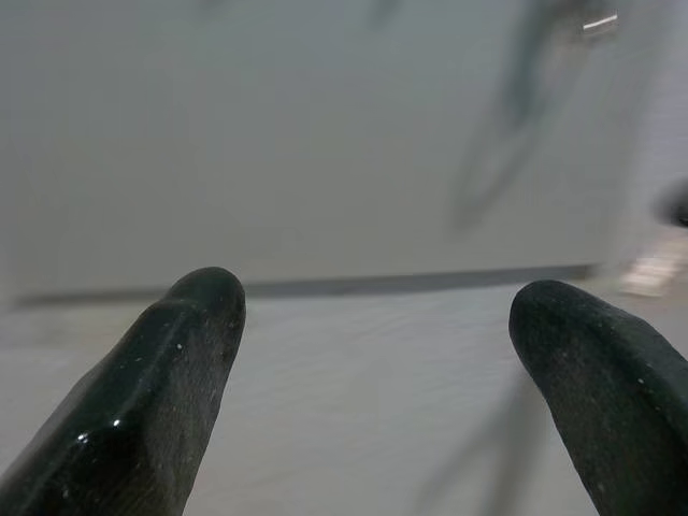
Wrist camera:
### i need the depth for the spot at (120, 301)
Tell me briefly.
The scene depth at the spot at (120, 301) is 0.186 m.

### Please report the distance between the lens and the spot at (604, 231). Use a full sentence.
In camera coordinates, the spot at (604, 231) has a depth of 0.234 m.

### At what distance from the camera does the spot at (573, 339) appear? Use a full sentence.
From the viewpoint of this photo, the spot at (573, 339) is 0.078 m away.

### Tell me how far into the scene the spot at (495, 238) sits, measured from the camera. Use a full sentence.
From the lens, the spot at (495, 238) is about 0.218 m away.

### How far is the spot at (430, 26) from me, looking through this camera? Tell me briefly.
The spot at (430, 26) sits 0.173 m from the camera.

